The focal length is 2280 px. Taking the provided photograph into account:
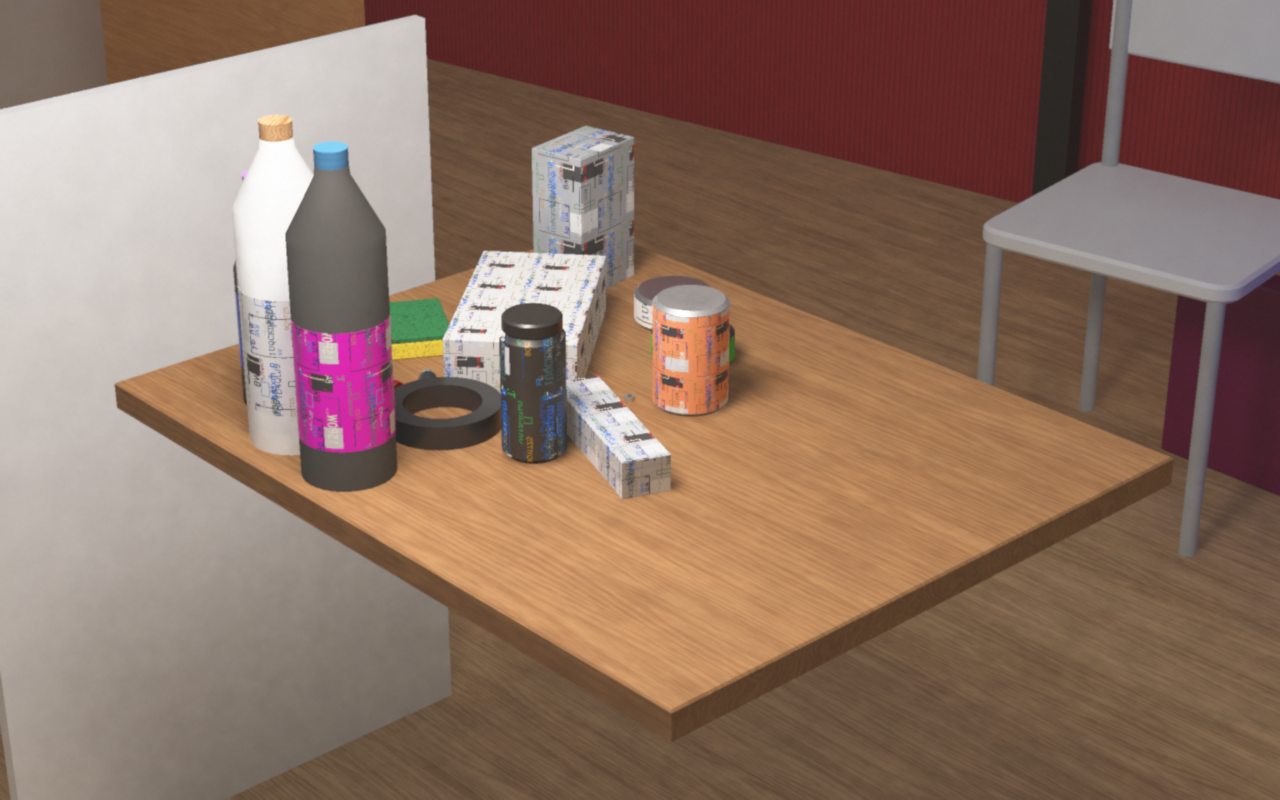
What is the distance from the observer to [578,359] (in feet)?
7.285

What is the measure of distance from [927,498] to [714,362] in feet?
0.855

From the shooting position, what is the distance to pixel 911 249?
4.794m

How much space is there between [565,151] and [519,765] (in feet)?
3.278

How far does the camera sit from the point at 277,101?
8.858ft

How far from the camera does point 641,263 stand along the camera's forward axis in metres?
2.561

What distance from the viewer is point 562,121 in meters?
5.569

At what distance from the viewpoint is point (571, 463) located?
2.108 m

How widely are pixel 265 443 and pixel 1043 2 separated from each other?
10.179 ft

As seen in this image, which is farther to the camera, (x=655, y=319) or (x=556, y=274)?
(x=556, y=274)

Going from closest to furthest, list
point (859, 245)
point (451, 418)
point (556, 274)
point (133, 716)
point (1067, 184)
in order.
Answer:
point (451, 418), point (556, 274), point (133, 716), point (1067, 184), point (859, 245)

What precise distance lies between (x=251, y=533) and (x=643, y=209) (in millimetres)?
2264

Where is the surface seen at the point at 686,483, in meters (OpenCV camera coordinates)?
(0.042, 0.076, 2.071)

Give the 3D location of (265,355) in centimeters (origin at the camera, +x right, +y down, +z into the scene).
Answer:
(-34.2, -4.1, 208.3)

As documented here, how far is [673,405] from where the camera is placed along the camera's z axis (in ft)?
7.198

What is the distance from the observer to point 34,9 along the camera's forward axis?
5.348 m

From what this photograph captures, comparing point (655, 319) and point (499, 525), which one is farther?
point (655, 319)
